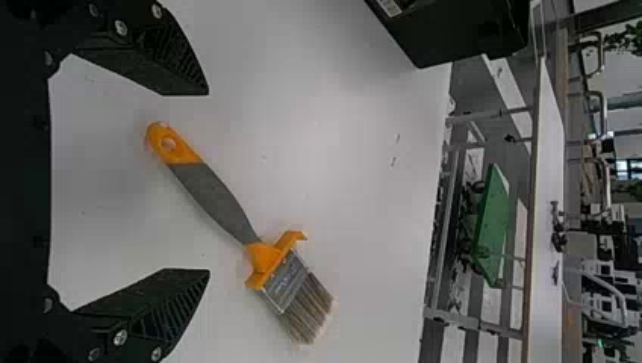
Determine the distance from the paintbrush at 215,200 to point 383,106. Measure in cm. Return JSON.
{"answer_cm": 27.8}
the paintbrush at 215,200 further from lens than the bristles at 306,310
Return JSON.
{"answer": false}
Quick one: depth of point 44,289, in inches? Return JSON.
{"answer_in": 3.6}
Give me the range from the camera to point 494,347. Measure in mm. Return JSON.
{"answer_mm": 3021}
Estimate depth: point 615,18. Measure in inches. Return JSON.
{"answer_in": 281.4}
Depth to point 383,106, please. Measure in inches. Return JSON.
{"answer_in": 17.3}
